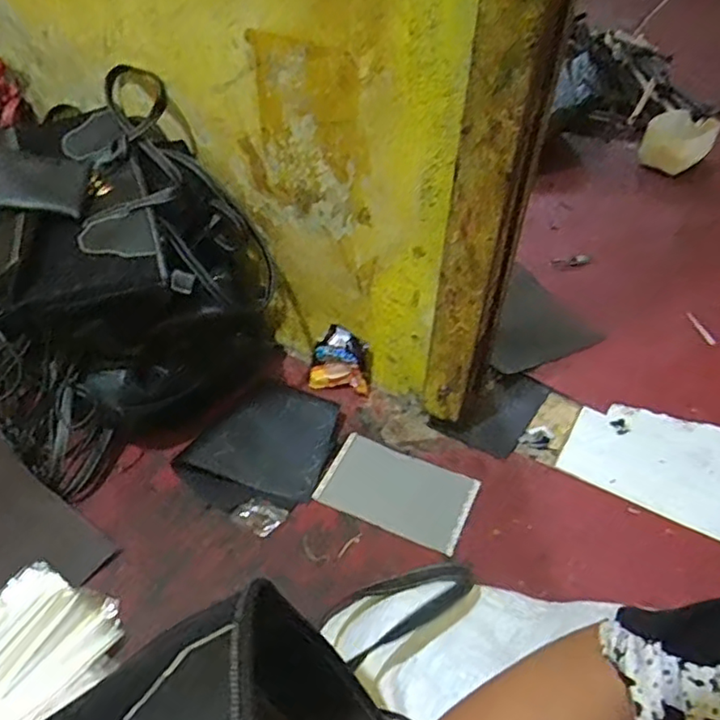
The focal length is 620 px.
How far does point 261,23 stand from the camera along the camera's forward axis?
759mm

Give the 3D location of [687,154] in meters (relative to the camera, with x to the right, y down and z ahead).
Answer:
(0.933, -0.588, 1.802)

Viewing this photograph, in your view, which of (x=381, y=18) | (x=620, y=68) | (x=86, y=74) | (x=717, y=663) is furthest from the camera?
(x=620, y=68)

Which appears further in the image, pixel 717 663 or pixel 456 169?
pixel 456 169

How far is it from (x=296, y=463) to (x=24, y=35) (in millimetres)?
842

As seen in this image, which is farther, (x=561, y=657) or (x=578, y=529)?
(x=578, y=529)

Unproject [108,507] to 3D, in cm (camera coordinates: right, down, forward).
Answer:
(-35.0, 20.5, 84.9)

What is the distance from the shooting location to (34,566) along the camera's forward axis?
76.9cm

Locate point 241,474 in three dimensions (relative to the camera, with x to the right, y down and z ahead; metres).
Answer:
(-0.171, 0.165, 0.886)

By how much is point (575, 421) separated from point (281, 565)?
536mm

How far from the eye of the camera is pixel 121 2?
2.836 ft

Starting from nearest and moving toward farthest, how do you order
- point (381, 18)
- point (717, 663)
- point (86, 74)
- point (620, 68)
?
point (717, 663) → point (381, 18) → point (86, 74) → point (620, 68)

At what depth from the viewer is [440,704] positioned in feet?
1.601

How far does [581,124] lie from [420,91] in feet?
4.802

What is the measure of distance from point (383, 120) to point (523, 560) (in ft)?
1.967

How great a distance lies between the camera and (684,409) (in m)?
1.227

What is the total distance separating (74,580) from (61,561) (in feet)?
0.103

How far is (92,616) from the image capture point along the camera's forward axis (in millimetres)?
737

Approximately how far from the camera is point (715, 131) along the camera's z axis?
1.821 m

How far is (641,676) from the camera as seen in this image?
31.9 centimetres

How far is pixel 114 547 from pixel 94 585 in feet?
0.192

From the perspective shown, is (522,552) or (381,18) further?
(522,552)

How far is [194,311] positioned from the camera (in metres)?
0.855
